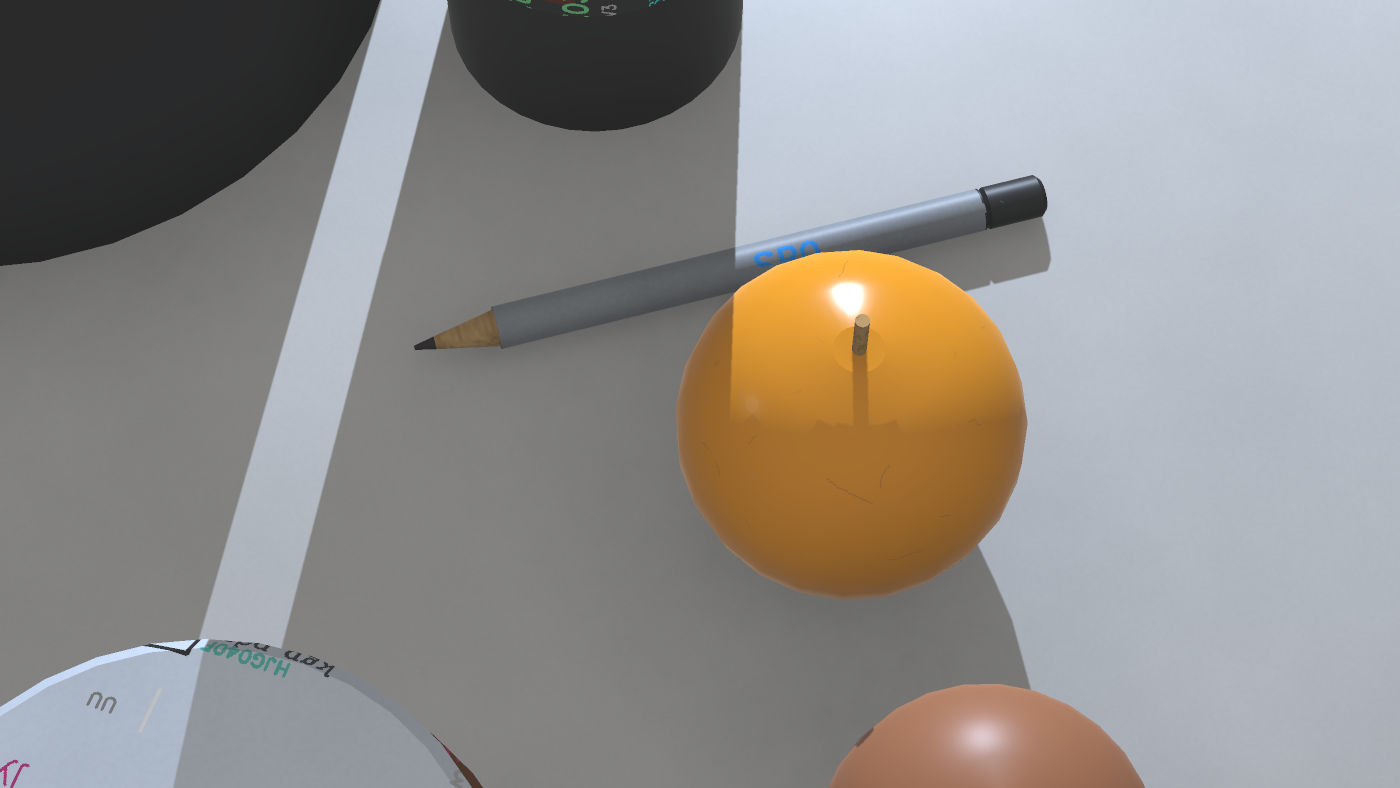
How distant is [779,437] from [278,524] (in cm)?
10.5

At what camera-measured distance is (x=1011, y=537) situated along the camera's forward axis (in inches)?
20.05

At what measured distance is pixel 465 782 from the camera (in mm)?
344

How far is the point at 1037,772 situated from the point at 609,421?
0.126 m

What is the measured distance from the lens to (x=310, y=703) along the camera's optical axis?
0.346 m

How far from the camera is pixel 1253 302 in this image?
0.532 metres

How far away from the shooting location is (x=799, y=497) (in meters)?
0.461

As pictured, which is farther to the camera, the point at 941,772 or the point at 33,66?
the point at 33,66

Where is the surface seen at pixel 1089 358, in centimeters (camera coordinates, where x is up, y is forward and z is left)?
(0.7, 52.6, -7.5)

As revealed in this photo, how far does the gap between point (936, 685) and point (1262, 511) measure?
0.071 m

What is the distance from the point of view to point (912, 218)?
0.530 meters

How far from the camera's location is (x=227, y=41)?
0.505 m

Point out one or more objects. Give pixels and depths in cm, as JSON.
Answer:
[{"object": "pen", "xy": [743, 266], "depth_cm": 52.6}]

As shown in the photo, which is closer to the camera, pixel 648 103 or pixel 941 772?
pixel 941 772

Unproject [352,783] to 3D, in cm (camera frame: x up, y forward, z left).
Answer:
(-4.8, 34.2, 4.3)

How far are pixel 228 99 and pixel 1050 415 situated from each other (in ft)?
0.546

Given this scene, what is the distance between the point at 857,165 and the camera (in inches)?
21.48
